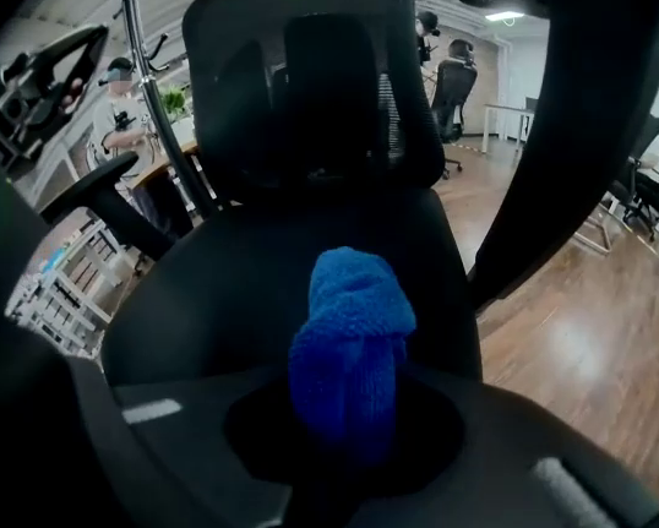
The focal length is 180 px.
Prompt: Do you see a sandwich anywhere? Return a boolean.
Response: false

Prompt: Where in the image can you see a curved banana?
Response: no curved banana in this image

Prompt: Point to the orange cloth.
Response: can't see any orange cloth

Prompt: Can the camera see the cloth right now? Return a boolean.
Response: true

